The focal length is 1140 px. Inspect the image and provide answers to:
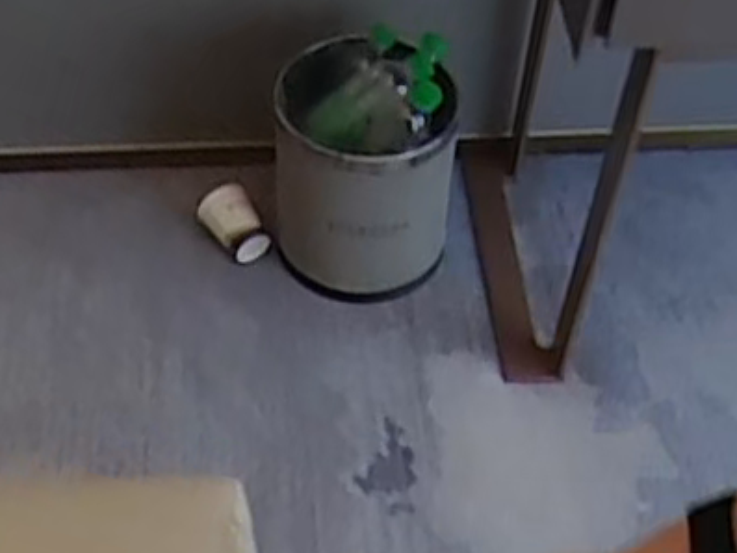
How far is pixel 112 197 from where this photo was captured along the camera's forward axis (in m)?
1.620

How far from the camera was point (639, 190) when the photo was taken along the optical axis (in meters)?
1.666

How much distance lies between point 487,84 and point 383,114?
0.954 feet

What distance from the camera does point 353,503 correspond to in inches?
53.13

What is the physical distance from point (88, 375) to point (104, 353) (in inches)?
1.90

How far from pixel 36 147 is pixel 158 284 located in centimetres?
33.5

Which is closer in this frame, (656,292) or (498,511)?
(498,511)

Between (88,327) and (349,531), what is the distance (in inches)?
16.93

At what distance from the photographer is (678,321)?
152.6cm

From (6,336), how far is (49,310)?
6.3cm

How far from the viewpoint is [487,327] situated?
60.24 inches

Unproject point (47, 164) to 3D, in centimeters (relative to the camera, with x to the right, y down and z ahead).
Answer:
(-48.1, -16.8, 170.3)

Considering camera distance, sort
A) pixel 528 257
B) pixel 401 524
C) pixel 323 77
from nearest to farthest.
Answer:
pixel 401 524, pixel 323 77, pixel 528 257

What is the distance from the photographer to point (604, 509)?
4.421ft

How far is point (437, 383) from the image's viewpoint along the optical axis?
1.461m

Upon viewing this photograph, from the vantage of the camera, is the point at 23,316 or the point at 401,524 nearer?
the point at 401,524

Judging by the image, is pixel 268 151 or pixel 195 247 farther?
pixel 268 151

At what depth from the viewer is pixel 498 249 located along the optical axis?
165.9cm

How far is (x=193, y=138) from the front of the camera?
1699 mm

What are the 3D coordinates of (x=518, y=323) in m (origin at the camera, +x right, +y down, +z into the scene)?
(0.206, 0.065, 1.557)

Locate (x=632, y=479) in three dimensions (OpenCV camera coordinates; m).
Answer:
(0.320, 0.247, 1.382)

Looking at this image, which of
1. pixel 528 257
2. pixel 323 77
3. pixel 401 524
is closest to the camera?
pixel 401 524

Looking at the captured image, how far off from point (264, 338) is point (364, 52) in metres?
0.400
